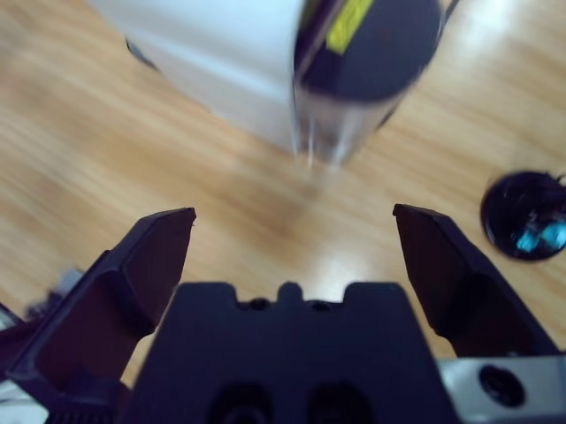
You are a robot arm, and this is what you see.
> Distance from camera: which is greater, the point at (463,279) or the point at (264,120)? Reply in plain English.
The point at (264,120) lies farther out.
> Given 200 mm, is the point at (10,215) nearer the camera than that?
No.
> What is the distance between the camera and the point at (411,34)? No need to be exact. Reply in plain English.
About 162 mm from the camera.
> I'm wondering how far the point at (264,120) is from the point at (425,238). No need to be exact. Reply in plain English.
It comes to 205 mm.
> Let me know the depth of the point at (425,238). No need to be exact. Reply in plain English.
99 mm or so.
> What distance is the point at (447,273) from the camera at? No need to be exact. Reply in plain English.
That's 85 mm.
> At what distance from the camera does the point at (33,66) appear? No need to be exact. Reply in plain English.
About 360 mm from the camera.
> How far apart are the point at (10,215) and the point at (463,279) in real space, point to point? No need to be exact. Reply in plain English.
It's about 526 mm.
